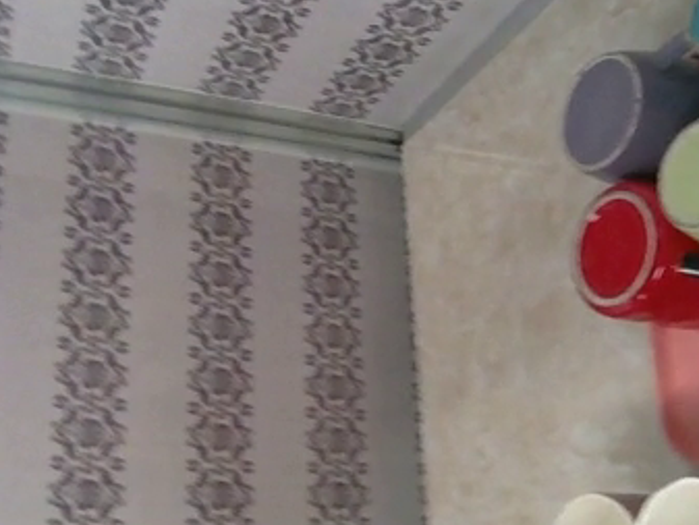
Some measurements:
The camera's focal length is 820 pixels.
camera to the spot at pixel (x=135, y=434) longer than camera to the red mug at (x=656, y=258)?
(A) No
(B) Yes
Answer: B
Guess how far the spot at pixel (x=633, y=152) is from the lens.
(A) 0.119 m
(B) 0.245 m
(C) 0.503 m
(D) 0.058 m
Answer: C
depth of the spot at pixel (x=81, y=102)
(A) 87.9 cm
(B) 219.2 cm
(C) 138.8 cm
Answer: A
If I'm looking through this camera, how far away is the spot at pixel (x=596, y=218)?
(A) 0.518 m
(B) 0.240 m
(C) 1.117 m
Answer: A
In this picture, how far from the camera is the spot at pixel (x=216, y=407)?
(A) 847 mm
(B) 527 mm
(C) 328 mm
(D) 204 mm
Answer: A
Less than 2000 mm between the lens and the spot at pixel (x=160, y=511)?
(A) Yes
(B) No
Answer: A
